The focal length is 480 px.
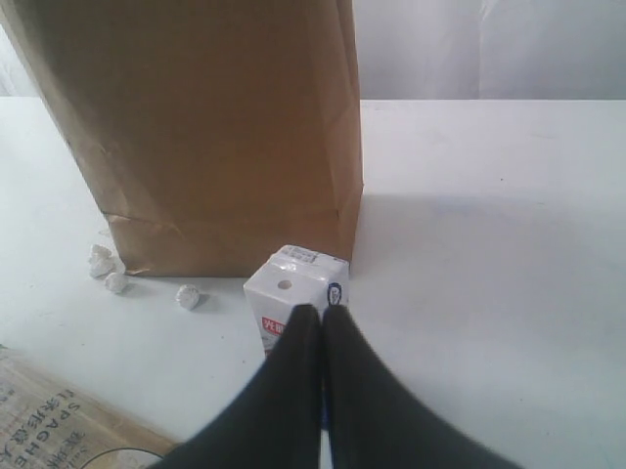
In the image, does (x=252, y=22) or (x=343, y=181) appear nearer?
(x=252, y=22)

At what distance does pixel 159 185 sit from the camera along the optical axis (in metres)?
0.34

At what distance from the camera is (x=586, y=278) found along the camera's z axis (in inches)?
14.37

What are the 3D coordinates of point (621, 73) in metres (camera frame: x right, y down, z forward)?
(0.432, -0.196, 0.678)

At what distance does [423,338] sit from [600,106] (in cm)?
45.8

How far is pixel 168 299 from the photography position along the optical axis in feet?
1.31

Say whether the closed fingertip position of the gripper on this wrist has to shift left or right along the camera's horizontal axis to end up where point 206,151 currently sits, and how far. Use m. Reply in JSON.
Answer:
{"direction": "left", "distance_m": 0.069}

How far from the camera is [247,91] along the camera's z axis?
0.29 meters

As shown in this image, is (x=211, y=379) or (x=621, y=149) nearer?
(x=211, y=379)

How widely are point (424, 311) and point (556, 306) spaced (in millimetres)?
92

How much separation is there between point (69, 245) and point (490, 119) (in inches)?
20.18

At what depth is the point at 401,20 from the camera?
0.74 meters

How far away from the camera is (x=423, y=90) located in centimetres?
79.0

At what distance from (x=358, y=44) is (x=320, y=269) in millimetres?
597

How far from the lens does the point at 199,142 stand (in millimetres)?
315

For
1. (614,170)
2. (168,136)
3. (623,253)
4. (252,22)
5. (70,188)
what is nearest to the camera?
(252,22)

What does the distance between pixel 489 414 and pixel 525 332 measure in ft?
0.24

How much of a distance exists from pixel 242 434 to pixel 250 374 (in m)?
0.28

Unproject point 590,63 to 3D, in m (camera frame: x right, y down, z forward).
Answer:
(0.392, -0.212, 0.685)

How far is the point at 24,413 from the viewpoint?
305 mm

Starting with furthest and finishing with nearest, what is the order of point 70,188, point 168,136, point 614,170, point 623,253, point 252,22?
point 70,188, point 614,170, point 623,253, point 168,136, point 252,22

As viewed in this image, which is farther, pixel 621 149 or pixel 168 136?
pixel 621 149

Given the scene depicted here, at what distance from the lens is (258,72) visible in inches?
10.96

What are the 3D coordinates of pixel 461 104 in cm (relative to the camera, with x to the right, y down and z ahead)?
(20.9, -15.5, 67.9)

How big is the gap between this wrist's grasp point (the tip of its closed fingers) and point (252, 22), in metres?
0.20

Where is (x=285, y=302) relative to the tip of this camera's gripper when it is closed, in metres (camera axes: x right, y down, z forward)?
(-0.014, 0.015, 0.134)

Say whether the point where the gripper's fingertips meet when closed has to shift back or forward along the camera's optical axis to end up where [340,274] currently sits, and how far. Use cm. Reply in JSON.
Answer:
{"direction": "forward", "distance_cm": 15.2}
